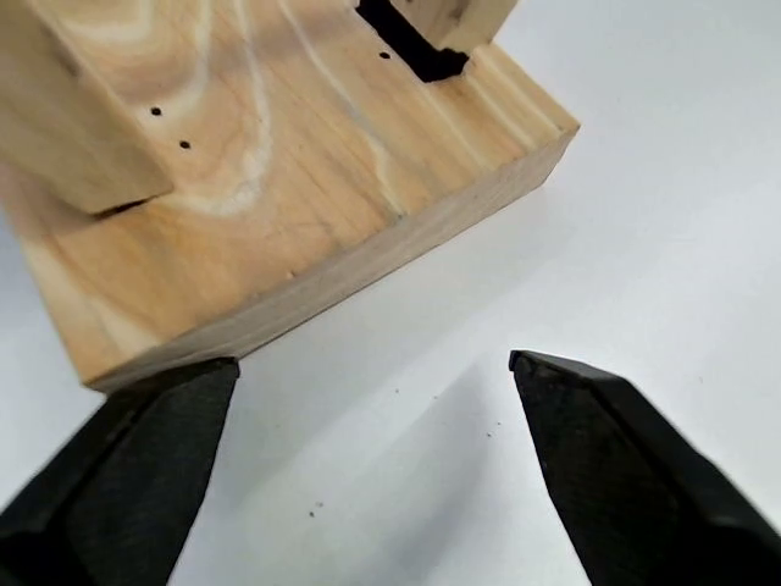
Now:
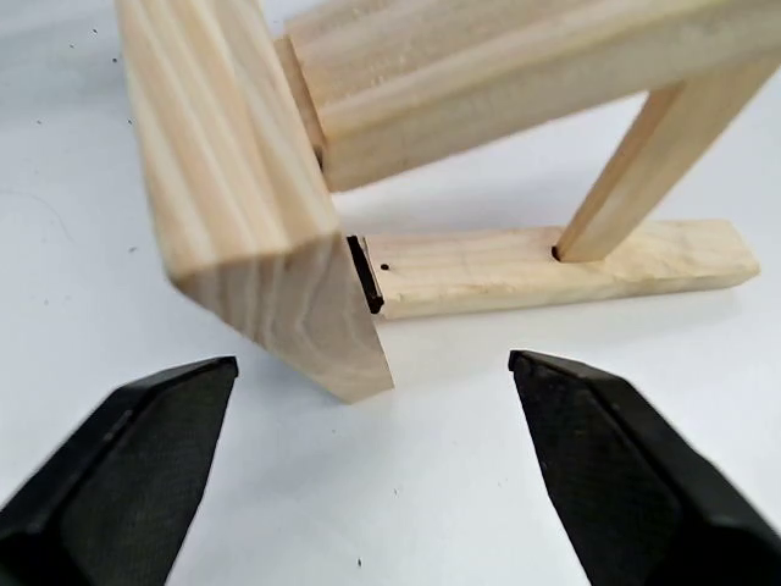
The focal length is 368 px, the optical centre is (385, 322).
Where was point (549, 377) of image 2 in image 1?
on the gripper
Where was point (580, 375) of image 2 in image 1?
on the gripper
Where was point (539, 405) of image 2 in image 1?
on the gripper
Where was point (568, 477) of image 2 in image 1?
on the gripper
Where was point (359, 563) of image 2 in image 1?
out of view
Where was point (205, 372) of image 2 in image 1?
on the gripper
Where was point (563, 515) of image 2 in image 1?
on the gripper
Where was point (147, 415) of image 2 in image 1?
on the gripper
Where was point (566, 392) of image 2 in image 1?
on the gripper
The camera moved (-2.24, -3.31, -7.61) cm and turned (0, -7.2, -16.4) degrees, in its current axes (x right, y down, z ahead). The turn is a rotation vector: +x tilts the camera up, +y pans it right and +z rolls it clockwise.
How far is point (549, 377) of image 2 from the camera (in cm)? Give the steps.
Same point in image 1: it moves with the camera, so can't triangulate
Depth by eye ~ 8.2 cm
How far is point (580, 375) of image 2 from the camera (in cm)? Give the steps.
Same point in image 1: it moves with the camera, so can't triangulate
Depth by eye ~ 7.3 cm
